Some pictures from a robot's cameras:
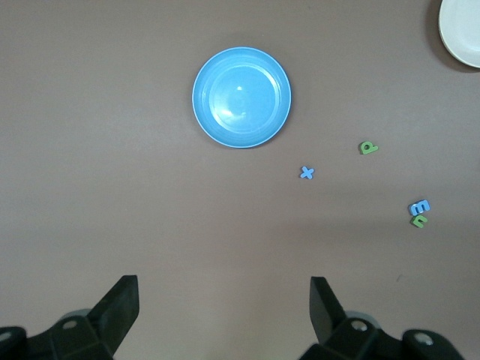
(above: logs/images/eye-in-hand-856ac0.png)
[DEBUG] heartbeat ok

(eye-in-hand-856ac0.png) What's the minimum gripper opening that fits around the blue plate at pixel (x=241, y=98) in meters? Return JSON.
{"answer_m": 0.200}
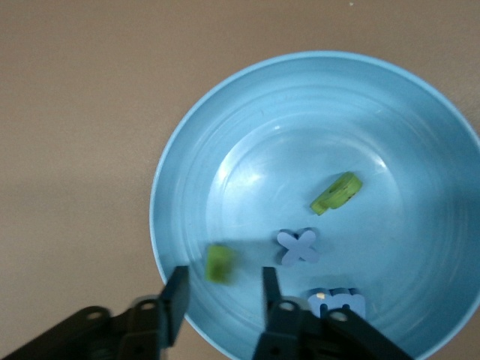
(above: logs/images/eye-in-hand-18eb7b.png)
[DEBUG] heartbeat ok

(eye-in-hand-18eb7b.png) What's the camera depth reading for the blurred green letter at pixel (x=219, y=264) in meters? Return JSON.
{"answer_m": 0.194}
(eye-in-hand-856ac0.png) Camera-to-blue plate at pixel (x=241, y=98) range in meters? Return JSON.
{"answer_m": 0.602}
